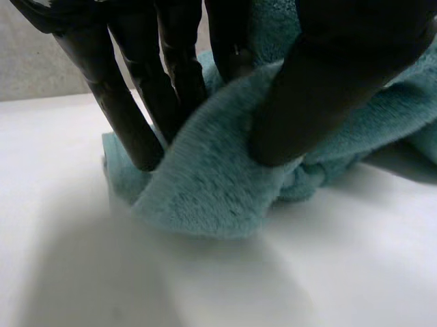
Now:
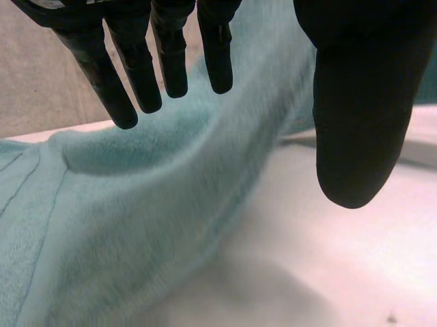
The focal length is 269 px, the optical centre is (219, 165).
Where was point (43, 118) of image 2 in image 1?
[46, 84]
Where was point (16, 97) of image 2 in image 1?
[17, 58]
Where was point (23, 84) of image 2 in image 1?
[25, 45]
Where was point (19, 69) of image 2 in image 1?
[21, 27]
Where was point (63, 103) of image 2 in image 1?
[67, 69]
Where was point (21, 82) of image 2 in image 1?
[23, 42]
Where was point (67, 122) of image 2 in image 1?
[71, 90]
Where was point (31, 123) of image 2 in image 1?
[33, 88]
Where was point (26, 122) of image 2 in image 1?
[28, 87]
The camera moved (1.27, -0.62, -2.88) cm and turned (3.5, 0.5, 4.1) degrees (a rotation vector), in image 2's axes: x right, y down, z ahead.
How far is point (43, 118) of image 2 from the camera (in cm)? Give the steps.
In image 1: (46, 84)
Lens distortion: small
Without the rotation = (46, 84) rotated by (-3.5, -0.5, -4.1) degrees = (41, 114)
Parallax in y = 114 - 118 = -4 px, too small to triangulate
Depth ~ 58.4 cm
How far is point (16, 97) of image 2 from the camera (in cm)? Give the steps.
In image 1: (17, 58)
Lens distortion: small
Without the rotation = (17, 58) rotated by (-3.5, -0.5, -4.1) degrees = (11, 90)
Parallax in y = 90 - 97 = -7 px, too small to triangulate
Depth ~ 54.9 cm
